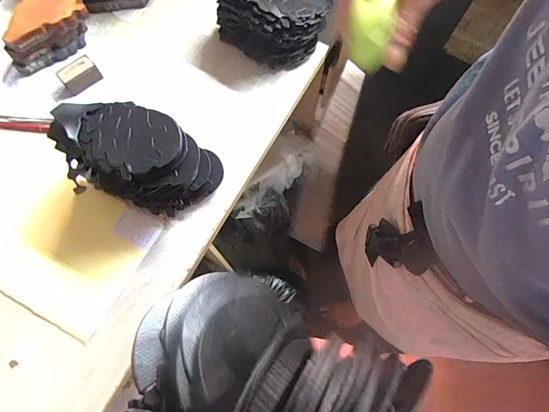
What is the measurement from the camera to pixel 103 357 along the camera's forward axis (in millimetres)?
471

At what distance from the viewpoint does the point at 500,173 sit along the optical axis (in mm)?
227

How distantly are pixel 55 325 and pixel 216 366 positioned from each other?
1.391 feet

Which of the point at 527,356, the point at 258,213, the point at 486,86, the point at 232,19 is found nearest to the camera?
the point at 486,86

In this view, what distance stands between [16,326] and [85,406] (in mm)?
160

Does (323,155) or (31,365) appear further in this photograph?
(323,155)

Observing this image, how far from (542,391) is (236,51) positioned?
0.685 meters

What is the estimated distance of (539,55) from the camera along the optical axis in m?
0.215

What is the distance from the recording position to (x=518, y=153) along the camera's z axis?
0.208 m

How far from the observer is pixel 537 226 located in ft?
0.719

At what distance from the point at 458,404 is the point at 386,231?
20.2 centimetres

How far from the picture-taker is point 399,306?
50.1 centimetres

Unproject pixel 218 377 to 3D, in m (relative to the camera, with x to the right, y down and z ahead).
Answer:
(-0.032, 0.097, 0.186)

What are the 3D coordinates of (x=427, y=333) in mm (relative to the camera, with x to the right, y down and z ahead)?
(214, 178, 457)

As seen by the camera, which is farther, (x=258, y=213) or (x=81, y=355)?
(x=258, y=213)

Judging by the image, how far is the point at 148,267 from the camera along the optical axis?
51.4 centimetres

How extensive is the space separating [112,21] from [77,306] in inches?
22.67

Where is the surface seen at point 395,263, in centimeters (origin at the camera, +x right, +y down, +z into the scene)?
(15.5, 7.4, 41.9)

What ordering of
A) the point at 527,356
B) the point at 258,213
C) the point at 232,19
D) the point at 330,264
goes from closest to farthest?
the point at 527,356
the point at 232,19
the point at 258,213
the point at 330,264

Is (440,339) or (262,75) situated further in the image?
(262,75)

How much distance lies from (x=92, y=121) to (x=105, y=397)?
14.87 inches

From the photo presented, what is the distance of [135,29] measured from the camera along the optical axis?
700 millimetres

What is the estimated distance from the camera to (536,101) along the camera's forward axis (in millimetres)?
198
